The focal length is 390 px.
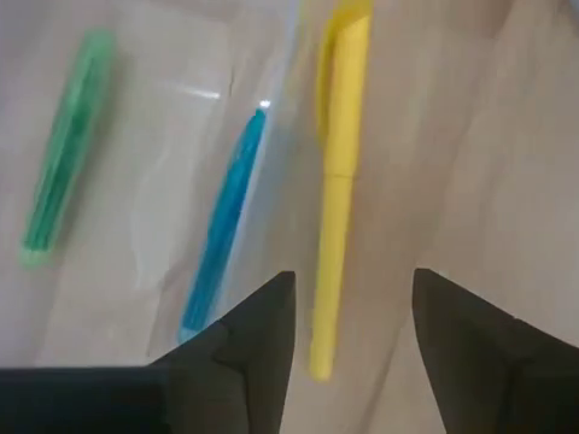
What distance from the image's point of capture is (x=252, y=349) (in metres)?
0.063

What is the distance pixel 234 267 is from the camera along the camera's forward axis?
0.149 metres

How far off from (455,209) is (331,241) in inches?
1.84

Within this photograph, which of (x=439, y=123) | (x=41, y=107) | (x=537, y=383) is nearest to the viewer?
(x=537, y=383)

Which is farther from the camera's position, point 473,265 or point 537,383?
point 473,265

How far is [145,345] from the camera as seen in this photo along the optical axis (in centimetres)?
15.7

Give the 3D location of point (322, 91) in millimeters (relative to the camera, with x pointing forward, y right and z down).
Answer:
(134, 12, -43)

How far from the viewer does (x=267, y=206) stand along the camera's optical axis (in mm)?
146

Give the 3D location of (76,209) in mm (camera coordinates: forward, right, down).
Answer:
(157, -82, -3)

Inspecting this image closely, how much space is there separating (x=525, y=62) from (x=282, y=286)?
115 mm

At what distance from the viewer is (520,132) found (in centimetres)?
13.1

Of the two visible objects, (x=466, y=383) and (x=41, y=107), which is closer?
(x=466, y=383)

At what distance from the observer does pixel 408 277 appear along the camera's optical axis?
0.460 feet

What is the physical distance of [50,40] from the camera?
154 mm

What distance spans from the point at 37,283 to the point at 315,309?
11.1 centimetres

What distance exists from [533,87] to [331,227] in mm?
86

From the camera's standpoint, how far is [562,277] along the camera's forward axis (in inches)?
5.20
